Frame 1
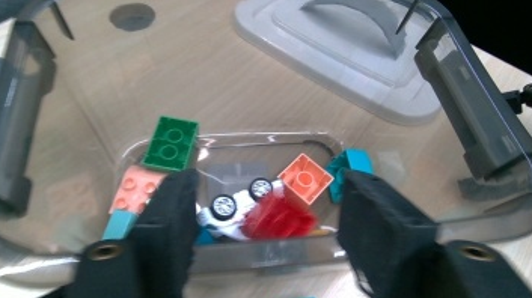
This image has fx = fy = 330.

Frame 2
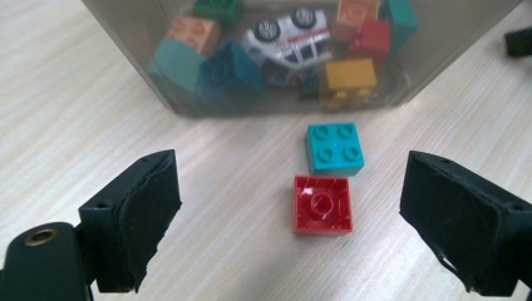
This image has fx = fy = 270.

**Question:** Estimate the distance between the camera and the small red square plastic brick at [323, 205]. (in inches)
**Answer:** 6 inches

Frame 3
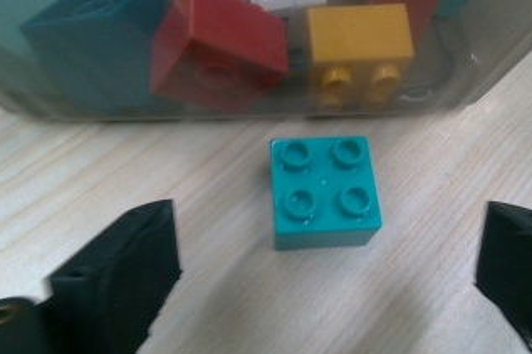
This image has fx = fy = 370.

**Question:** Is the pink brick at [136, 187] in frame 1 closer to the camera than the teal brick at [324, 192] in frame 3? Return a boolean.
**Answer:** false

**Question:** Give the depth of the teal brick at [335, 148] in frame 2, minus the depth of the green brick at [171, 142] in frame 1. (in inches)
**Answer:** -3 inches

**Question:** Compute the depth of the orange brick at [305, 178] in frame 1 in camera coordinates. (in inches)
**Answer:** 10 inches

